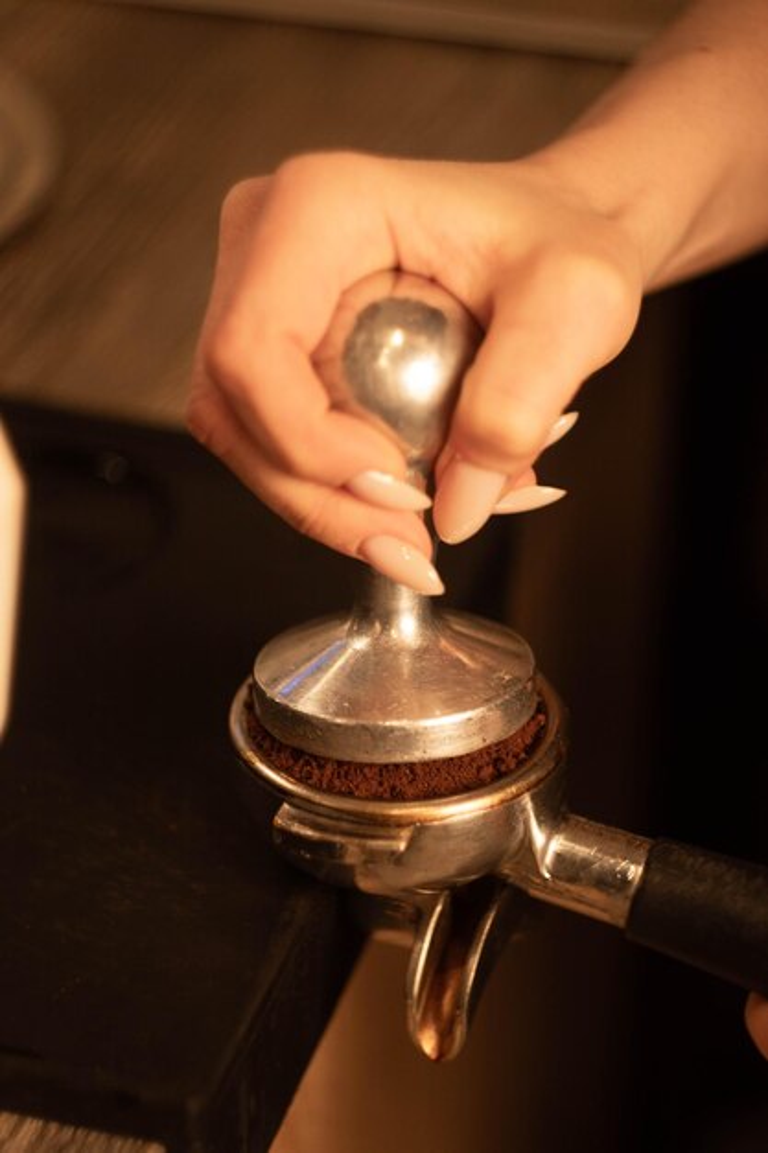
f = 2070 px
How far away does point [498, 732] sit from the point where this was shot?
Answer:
0.429 m
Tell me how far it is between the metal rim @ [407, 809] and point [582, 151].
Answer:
0.182 m
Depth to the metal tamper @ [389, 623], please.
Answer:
0.442 m
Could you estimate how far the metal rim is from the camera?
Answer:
0.421 m
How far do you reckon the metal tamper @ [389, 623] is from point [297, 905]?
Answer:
0.064 m
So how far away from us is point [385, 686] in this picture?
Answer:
0.429 m
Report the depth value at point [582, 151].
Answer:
0.512 m
